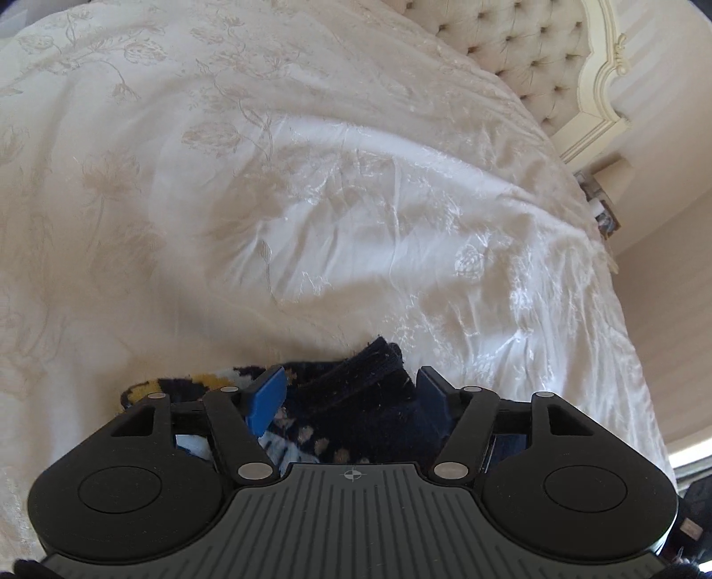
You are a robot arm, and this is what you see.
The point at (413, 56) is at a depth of 29.1 in.
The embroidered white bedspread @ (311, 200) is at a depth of 11.2 in.
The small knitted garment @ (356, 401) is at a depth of 8.3 in.
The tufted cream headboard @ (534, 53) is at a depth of 37.9 in.
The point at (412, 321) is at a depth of 11.5 in.
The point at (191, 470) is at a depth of 2.2 in.
